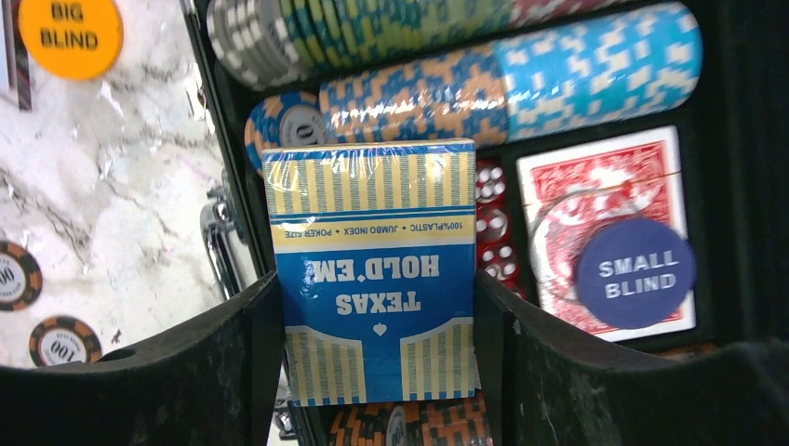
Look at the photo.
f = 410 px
Distance from the claw tips to the blue card deck near x=372, y=269 is estimated at 20 millimetres.
